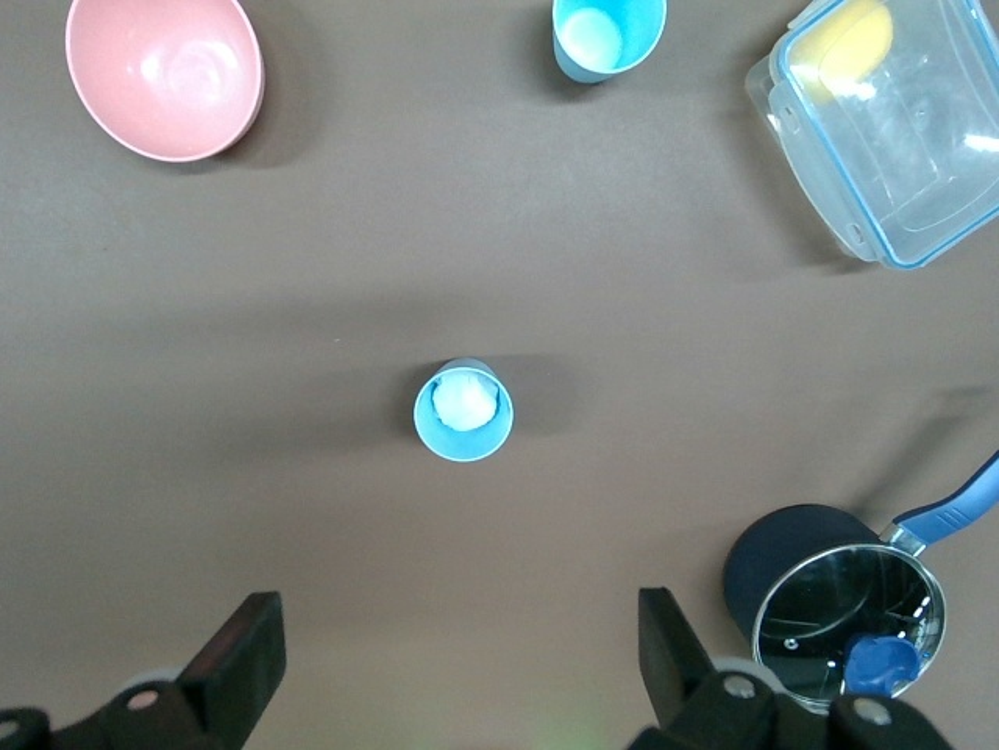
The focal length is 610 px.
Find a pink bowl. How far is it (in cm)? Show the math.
Pixel: (167, 71)
Edges: (74, 81), (263, 81)
Span in the image = 263 − 74 = 189 px
Real span ≈ 13.2 cm
Distance = focal length × real span / span in the image = 610 × 13.2 / 189 = 42.6 cm
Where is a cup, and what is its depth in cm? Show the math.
Pixel: (459, 446)
Edges: (429, 448), (497, 379)
Span in the image = √((497 − 429)² + (448 − 379)²) = 97 px
Real span ≈ 8.1 cm
Distance = focal length × real span / span in the image = 610 × 8.1 / 97 = 50.9 cm
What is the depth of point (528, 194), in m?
0.506
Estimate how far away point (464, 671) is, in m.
0.622
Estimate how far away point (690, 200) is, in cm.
51.1
